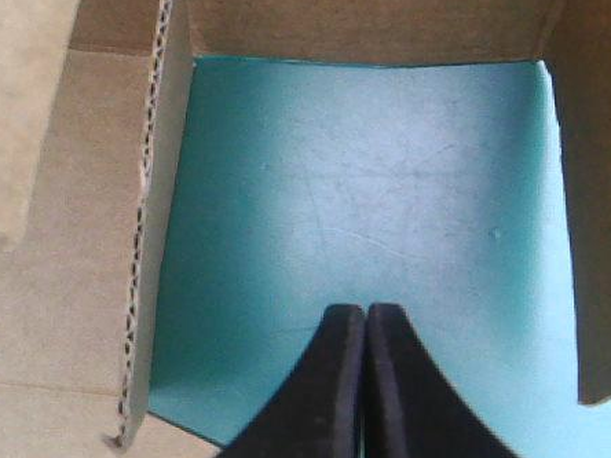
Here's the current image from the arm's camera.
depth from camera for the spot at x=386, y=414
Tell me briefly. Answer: The camera is 0.086 m from the spot at x=386, y=414.
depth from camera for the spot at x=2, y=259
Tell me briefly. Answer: The camera is 0.204 m from the spot at x=2, y=259.
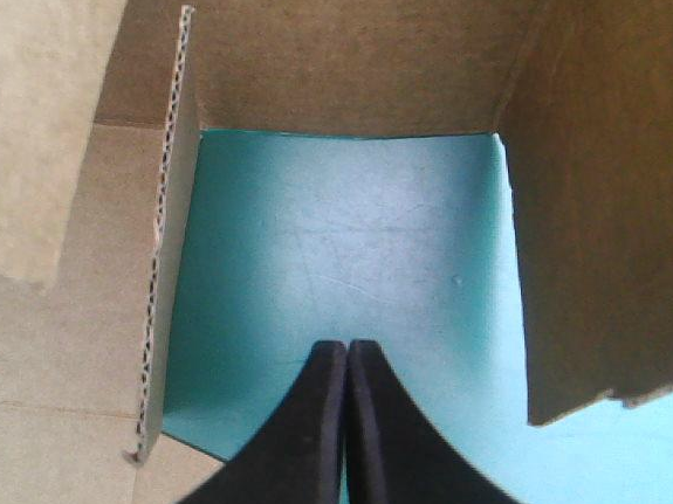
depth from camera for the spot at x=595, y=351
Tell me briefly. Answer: The camera is 0.124 m from the spot at x=595, y=351.
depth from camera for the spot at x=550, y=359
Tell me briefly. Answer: The camera is 0.154 m from the spot at x=550, y=359.
